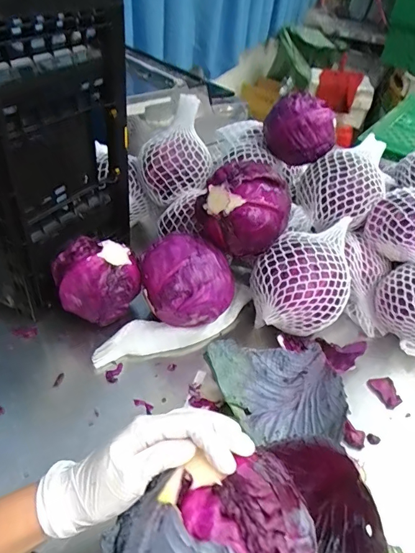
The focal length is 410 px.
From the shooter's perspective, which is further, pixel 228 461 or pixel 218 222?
pixel 218 222

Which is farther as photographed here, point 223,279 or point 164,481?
point 223,279

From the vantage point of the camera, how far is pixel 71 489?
11.66 inches

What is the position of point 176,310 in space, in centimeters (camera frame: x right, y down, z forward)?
(-4.0, 4.3, 52.2)

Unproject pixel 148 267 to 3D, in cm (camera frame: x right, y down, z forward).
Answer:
(-7.9, -1.2, 54.2)

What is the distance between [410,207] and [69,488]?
53.2 cm

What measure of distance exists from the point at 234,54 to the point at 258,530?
2254mm

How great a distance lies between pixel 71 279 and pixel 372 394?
1.363 ft

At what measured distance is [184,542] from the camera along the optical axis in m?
0.260

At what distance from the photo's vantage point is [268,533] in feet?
0.890

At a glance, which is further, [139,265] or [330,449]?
[139,265]

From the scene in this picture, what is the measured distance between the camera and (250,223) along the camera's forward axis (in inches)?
19.97

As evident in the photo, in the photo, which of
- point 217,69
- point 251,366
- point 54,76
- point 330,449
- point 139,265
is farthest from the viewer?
point 217,69

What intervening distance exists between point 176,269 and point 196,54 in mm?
1627

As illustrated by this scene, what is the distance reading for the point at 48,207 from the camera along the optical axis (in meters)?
0.541

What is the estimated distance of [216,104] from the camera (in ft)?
3.624

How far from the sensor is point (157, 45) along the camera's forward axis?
1.449 m

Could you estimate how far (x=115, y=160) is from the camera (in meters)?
0.607

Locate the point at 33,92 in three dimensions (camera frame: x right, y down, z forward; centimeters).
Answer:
(-18.8, -19.9, 44.2)

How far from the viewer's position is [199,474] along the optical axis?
298 mm

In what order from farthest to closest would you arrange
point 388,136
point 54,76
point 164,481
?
point 388,136 > point 54,76 > point 164,481

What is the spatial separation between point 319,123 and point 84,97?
34.0 cm

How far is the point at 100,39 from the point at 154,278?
288 mm
